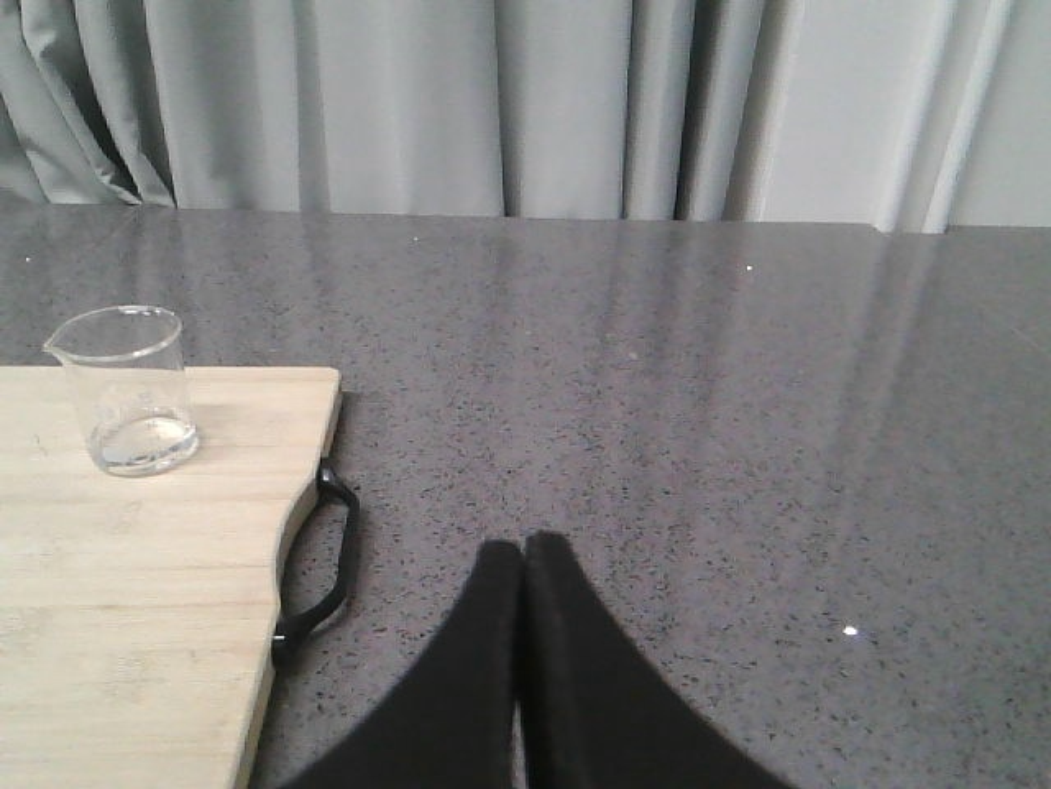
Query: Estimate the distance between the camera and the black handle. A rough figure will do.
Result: Approximately 0.29 metres.
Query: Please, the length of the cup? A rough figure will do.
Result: Approximately 0.07 metres.
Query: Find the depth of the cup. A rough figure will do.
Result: Approximately 0.34 metres.
